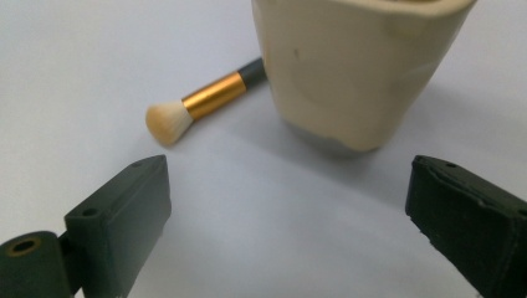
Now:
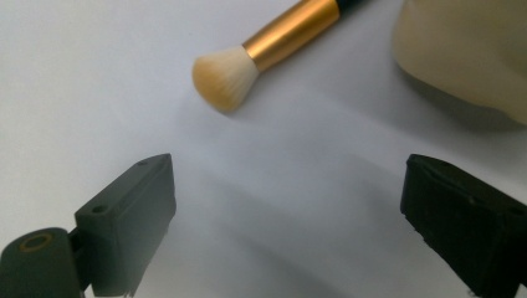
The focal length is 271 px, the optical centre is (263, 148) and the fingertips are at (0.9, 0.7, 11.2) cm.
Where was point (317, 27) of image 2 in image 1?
[231, 93]
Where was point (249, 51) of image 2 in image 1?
[184, 103]
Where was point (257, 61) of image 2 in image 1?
[190, 110]
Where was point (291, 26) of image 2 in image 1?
[214, 90]
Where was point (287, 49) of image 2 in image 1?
[211, 105]
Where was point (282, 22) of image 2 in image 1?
[208, 88]
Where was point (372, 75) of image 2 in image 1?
[267, 125]
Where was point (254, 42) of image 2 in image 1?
[189, 98]
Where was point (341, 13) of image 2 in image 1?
[246, 87]
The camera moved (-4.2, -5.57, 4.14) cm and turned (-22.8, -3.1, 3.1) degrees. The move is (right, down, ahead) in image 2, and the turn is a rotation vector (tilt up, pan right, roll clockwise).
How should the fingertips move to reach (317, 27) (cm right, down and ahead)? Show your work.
Match in image 1: (231, 93)
Lens distortion: small
With the camera's turn undone = (231, 93) rotated by (22.8, 3.1, -3.1) degrees = (235, -34)
Disparity in x = 235 - 317 = -82 px
Pixels from centre = 235 - 263 = -28 px
Depth = (focal length * move right - pixels from centre * move ahead) / disparity = (271 * (-4.2) - (-28) * 4.14) / (-82) = (-1138.2 - (-115.92)) / (-82) = -1022.28 / (-82) = 12.5 cm
Right of the camera = (x - centre x) * depth / focal length = (317 - 263) * 12.5 / 271 = 2.5 cm
Down from the camera = (y - centre y) * depth / focal length = (27 - 148) * 12.5 / 271 = -5.6 cm
Offset = (right, down, depth) - fingertips = (2.5, -5.6, 12.5) - (0.9, 0.7, 11.2) = (1.6, -6.3, 1.3) cm
Between the fingers? no
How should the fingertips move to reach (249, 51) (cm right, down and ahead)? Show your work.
Match in image 1: (184, 103)
Lens distortion: small
With the camera's turn undone = (184, 103) rotated by (22.8, 3.1, -3.1) degrees = (183, -16)
Disparity in y = -16 - 51 = -67 px
Pixels from centre = -16 - 148 = -164 px
Depth = (focal length * move down - pixels from centre * move ahead) / disparity = (271 * (-5.57) - (-164) * 4.14) / (-67) = (-1509.47 - (-678.96)) / (-67) = -830.51 / (-67) = 12.4 cm
Right of the camera = (x - centre x) * depth / focal length = (249 - 263) * 12.4 / 271 = -0.6 cm
Down from the camera = (y - centre y) * depth / focal length = (51 - 148) * 12.4 / 271 = -4.4 cm
Offset = (right, down, depth) - fingertips = (-0.6, -4.4, 12.4) - (0.9, 0.7, 11.2) = (-1.5, -5.1, 1.2) cm
Between the fingers? no
